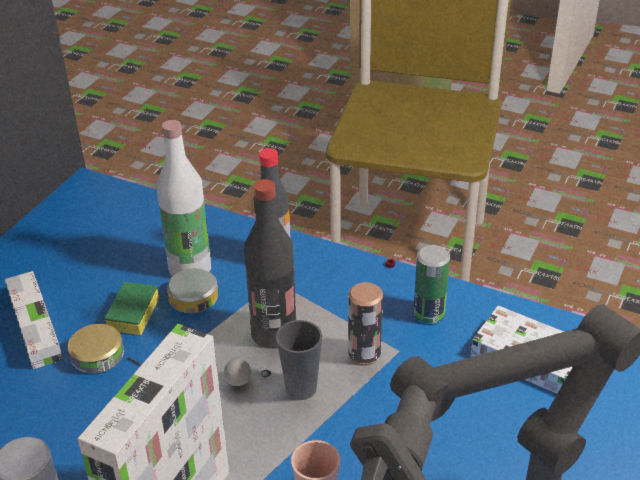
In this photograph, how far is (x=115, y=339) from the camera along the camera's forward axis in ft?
5.202

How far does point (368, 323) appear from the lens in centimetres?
151.8

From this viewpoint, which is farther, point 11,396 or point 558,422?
point 11,396

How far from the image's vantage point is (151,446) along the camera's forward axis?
1176 mm

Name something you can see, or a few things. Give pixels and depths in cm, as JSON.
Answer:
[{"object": "box", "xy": [163, 418], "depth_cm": 118.4}]

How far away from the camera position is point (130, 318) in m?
1.629

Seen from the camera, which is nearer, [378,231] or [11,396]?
[11,396]

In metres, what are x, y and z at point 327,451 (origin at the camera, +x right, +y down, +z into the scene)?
(0.010, 0.288, 1.349)

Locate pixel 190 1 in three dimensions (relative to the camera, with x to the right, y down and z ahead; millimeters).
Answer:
(-581, -1069, 4434)

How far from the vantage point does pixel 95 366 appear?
1562 mm

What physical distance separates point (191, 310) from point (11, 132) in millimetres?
482

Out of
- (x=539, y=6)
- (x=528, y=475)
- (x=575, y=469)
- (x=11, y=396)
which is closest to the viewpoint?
(x=528, y=475)

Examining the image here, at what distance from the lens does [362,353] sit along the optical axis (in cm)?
156.0

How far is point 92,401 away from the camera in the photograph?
5.023 ft

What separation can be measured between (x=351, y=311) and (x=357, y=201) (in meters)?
1.764

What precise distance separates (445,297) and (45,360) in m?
0.655

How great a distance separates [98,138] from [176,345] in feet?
8.141

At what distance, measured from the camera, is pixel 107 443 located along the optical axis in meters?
1.114
